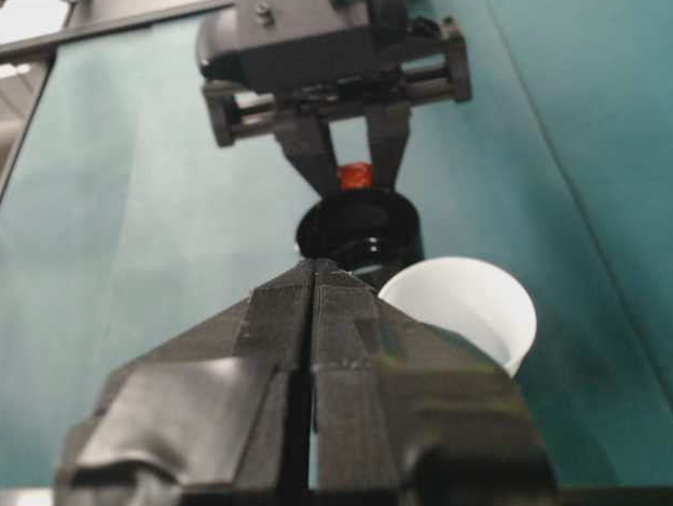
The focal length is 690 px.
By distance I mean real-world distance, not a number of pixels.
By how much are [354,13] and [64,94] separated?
510 millimetres

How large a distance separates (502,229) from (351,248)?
108mm

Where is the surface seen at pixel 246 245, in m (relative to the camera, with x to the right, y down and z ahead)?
(-0.066, -0.005, 0.505)

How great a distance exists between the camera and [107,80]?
0.722 metres

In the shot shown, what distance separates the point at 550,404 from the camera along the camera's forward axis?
1.214 feet

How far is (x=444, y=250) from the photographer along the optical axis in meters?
0.464

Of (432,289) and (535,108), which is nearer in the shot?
(432,289)

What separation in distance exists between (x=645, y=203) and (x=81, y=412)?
0.398 meters

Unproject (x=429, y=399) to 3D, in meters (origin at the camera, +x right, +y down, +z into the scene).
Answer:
(0.008, 0.013, 0.062)

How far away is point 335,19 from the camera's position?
30.5 centimetres

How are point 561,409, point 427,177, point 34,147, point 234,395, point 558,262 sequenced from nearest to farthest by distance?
point 234,395 < point 561,409 < point 558,262 < point 427,177 < point 34,147

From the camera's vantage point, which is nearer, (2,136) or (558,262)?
(558,262)

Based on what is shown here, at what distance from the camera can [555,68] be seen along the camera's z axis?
1.930 ft

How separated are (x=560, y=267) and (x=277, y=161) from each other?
0.816ft

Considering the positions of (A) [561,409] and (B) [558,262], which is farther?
(B) [558,262]

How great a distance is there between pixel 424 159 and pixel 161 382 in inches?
19.19

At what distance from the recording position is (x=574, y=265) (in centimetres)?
43.5

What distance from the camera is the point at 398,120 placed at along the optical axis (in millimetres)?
380

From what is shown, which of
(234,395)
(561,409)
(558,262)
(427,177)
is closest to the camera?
(234,395)

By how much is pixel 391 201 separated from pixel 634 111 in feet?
0.800

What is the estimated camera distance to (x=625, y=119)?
20.71 inches

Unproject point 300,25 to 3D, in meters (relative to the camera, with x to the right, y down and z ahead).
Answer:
(-0.016, -0.101, 0.308)

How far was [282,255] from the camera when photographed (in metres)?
0.490
